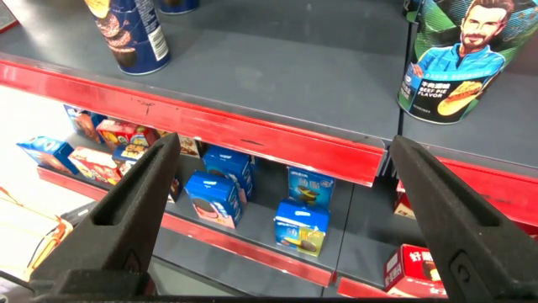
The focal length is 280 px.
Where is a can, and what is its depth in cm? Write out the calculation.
Pixel: (126, 17)
Endpoints: (106, 42), (156, 17)
Apparent size = sqrt((156 - 106)^2 + (42 - 17)^2) = 56 px
Physical size ≈ 6.1 cm
Depth = focal length * physical size / apparent size = 280 * 6.1 / 56 = 30.5 cm
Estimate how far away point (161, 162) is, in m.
0.100
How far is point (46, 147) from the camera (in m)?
0.691
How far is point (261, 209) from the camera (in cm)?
62.2
